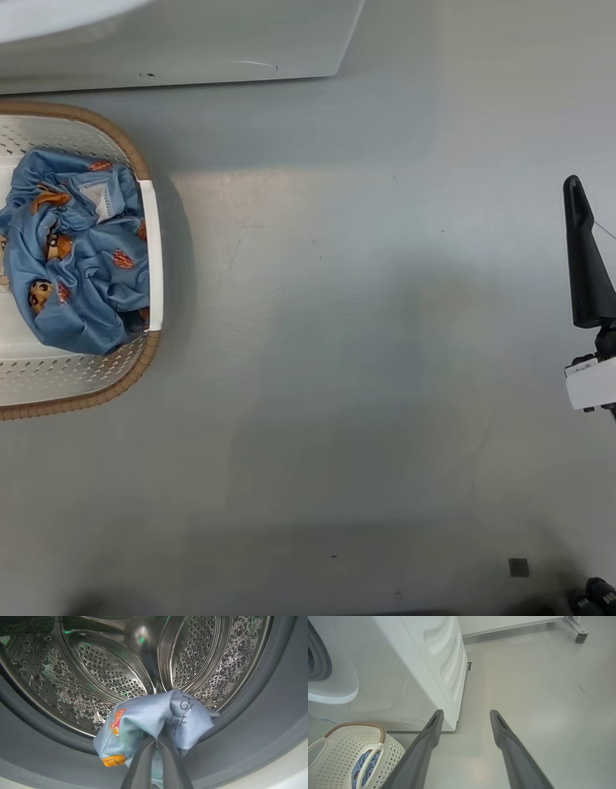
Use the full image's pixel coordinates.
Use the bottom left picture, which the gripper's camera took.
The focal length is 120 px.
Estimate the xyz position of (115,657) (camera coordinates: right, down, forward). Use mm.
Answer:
(-124, -167, 387)

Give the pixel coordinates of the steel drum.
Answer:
[108,671]

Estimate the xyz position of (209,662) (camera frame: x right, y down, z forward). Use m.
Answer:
(0.181, -0.148, 0.382)

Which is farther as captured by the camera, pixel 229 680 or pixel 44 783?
pixel 229 680

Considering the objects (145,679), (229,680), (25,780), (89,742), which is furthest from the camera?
(145,679)

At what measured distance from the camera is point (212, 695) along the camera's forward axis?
32.8 cm

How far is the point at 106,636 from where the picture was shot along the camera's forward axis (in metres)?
0.35

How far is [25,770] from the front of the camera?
116mm

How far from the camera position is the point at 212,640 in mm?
356

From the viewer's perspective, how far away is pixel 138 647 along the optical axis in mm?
356

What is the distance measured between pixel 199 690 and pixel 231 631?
0.586ft

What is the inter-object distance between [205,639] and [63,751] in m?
0.44

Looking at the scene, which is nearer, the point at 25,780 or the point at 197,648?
the point at 25,780

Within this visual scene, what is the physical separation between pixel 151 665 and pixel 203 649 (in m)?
0.17

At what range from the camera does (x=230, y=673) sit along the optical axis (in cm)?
29.6

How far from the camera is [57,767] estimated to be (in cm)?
13.8

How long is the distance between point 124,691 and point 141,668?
4.37 inches

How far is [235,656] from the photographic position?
11.25 inches
